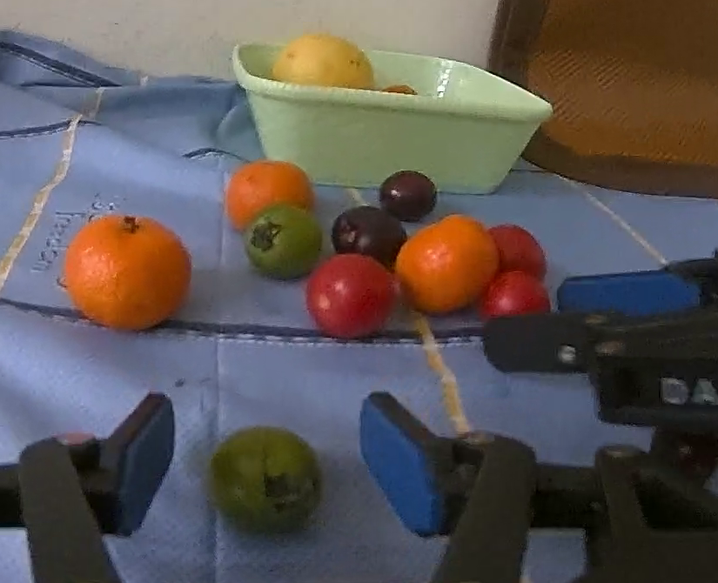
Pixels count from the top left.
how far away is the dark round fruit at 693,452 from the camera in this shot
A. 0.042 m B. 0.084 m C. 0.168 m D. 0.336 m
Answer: C
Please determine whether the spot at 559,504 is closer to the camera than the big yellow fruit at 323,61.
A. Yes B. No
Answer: A
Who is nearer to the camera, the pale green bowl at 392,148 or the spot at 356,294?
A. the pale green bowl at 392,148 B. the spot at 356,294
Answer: B
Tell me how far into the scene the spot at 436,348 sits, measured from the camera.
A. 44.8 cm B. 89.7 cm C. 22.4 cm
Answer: C
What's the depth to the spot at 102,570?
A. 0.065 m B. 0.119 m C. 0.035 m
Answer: A
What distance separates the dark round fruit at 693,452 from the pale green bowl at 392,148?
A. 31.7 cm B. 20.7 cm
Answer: B
